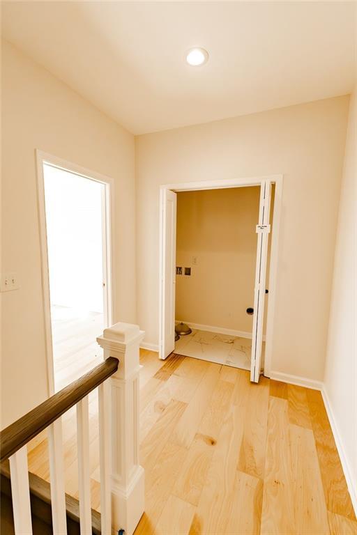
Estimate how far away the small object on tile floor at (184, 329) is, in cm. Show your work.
Endpoints: (174, 329), (191, 329)
True size ≈ 27.2 cm
Size in the image = 191 - 174 = 17 px
Focal length ≈ 240 px
Distance from the camera = focal length · true size / size in the image = 240 · 27.2 / 17 = 384.0 cm
